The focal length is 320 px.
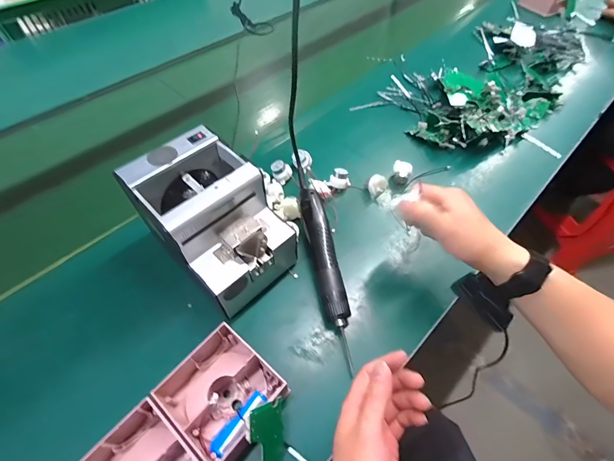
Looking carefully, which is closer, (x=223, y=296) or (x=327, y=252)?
(x=223, y=296)

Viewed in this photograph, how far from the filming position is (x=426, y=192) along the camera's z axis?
38.2cm

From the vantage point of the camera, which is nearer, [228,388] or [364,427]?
[364,427]

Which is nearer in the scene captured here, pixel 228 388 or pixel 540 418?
pixel 228 388

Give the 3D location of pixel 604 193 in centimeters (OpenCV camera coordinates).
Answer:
(99.3, -12.4, 108.0)

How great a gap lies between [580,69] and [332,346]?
90.2 cm

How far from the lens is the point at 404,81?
744 mm

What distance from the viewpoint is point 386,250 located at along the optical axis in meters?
0.492

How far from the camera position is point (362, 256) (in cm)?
49.7

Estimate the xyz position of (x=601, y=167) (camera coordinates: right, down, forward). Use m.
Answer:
(0.939, -0.203, 1.033)

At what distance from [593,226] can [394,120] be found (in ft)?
2.965

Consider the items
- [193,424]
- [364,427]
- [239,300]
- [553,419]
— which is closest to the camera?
[364,427]

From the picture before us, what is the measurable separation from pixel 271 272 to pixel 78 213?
1.528ft

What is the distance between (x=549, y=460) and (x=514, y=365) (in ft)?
0.823

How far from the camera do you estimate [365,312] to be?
43.4cm

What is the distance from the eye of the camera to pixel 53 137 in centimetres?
67.0

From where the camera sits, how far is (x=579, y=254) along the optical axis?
1.223 m

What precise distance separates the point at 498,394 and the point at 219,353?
3.384ft

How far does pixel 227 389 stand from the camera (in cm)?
37.4

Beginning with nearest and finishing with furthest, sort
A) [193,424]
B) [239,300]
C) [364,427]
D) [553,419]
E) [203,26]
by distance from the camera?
[364,427]
[193,424]
[239,300]
[203,26]
[553,419]

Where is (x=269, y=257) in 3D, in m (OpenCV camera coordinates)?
(-0.046, 0.033, 0.399)

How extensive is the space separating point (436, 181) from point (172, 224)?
45.6 centimetres

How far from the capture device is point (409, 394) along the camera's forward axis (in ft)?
1.059
